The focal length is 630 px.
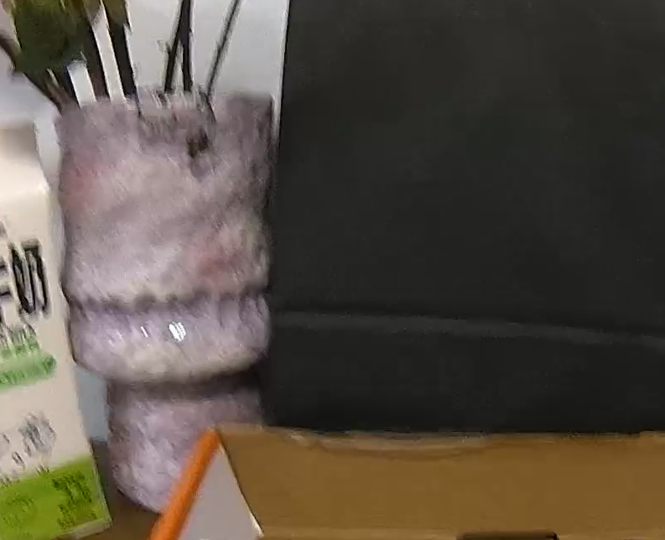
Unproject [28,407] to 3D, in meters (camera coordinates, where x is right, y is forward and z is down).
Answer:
(-0.164, 0.300, 0.065)

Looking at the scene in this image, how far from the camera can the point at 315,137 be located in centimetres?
30.0

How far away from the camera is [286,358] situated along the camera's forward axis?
1.053ft

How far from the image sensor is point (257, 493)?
31.6 cm

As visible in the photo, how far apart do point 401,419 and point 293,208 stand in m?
0.122

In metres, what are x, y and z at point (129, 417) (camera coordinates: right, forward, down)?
(-0.119, 0.342, 0.080)

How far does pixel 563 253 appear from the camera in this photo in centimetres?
29.4

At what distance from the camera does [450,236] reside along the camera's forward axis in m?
0.302

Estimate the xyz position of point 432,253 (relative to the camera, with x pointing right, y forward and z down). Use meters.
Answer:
(0.048, 0.304, -0.008)

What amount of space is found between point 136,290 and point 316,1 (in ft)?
0.540

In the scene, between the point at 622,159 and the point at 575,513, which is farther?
the point at 575,513

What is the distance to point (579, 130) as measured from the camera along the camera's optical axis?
0.281m

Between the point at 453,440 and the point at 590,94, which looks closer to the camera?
the point at 590,94

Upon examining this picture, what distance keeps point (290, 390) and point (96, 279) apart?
0.117 m

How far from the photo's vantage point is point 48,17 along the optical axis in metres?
0.288

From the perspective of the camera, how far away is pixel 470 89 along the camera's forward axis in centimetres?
28.7

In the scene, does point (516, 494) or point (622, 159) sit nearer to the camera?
point (622, 159)

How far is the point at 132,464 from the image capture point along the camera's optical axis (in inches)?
13.69

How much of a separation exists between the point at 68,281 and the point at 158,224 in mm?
62

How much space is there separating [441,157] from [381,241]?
0.050m

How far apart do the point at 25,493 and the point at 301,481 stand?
0.519 feet
